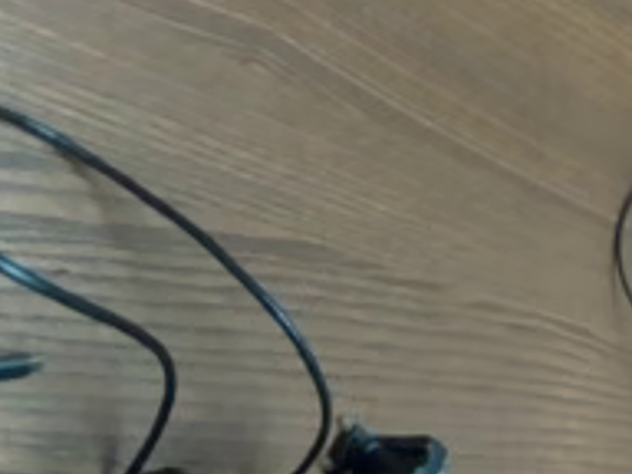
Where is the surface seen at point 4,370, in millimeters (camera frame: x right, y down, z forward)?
(-122, 53, 422)

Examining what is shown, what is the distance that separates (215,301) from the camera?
505 mm

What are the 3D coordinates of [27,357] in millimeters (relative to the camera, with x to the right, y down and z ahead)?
(-116, 49, 432)

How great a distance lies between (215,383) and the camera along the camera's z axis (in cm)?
49.9

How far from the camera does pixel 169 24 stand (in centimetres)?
50.9

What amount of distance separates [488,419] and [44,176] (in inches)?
12.61

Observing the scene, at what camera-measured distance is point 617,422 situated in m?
0.747

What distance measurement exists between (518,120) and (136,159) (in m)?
0.311

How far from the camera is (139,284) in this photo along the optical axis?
47.6 cm

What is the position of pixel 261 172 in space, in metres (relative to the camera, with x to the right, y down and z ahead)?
(-0.027, -0.031, 0.538)

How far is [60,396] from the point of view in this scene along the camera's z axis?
44.0 cm

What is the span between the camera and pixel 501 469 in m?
0.646

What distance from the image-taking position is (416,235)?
0.616 m

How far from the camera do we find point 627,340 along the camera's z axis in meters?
0.769
